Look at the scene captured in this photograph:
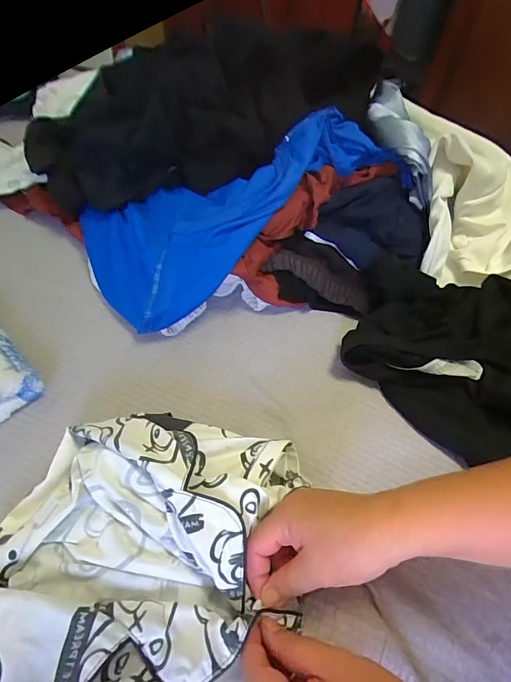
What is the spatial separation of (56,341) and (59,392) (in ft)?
0.243

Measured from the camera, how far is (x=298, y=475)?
36.3 centimetres

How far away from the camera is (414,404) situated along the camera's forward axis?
17.13 inches

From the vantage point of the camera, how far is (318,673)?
235 mm

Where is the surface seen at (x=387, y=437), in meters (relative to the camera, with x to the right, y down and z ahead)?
(0.140, 0.102, 0.415)

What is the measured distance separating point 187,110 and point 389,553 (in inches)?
19.82

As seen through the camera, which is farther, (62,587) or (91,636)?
(62,587)

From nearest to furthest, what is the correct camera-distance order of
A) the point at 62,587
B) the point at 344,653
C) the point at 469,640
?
the point at 344,653 → the point at 62,587 → the point at 469,640

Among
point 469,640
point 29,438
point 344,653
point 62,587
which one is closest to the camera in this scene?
point 344,653

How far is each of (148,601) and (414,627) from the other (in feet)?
0.695

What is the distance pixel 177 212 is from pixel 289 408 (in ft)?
0.893

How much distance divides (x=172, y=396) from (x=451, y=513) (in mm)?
285

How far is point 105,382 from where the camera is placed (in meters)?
0.432

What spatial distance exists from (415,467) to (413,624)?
0.439 ft

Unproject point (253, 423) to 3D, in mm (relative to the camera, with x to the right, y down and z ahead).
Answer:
(-2, 87, 410)

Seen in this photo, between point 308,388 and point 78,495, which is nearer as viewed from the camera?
point 78,495

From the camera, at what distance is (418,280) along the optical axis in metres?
0.504

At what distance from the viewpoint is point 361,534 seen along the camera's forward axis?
0.811 ft

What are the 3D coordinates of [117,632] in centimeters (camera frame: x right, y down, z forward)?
(-9.1, 19.2, 25.8)

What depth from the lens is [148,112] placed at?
1.608 feet

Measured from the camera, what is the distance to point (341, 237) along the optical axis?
52.6 cm

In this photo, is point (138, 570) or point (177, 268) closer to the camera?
point (138, 570)

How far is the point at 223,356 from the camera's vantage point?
0.463 metres
